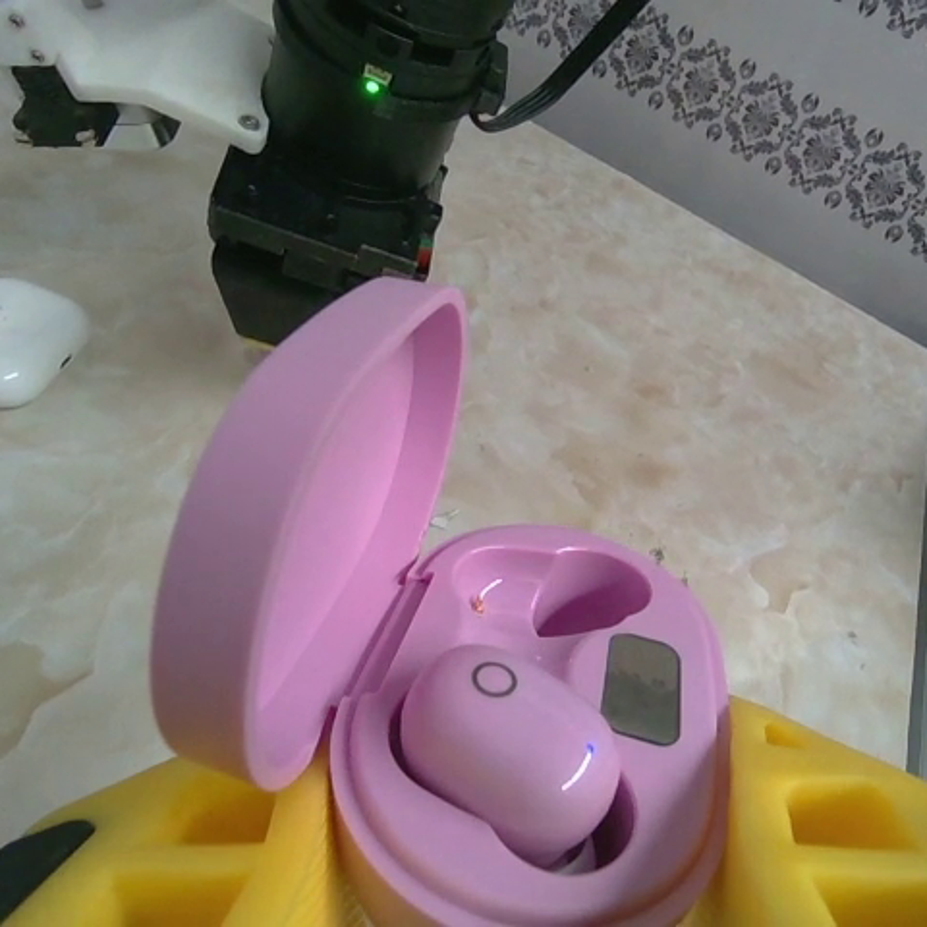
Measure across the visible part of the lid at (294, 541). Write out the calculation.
True size ≈ 4.7 cm
Opposite edges: (209, 764), (395, 281)
Size in the image = √((395 - 209)² + (764 - 281)²) = 518 px
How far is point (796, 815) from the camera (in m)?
0.069
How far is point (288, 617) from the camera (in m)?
0.072
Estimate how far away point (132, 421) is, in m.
0.296
